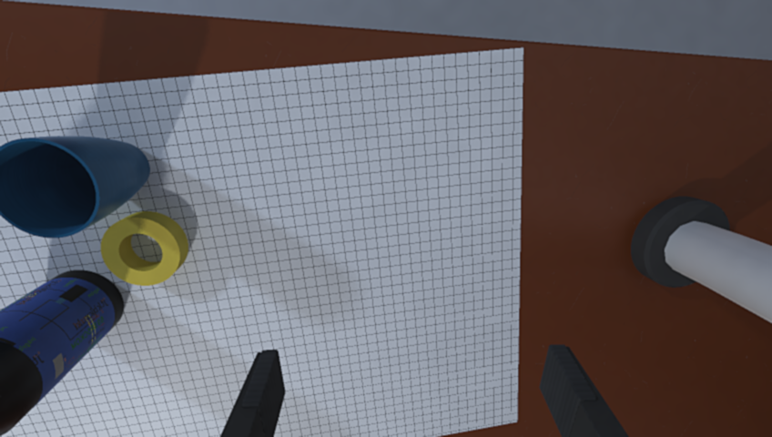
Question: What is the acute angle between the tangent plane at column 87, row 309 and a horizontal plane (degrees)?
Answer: 90 degrees

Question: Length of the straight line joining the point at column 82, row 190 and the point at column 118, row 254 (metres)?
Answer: 0.05 m

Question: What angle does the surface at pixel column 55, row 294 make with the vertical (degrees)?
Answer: 0 degrees

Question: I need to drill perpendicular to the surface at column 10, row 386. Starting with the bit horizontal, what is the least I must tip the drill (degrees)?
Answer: 27 degrees

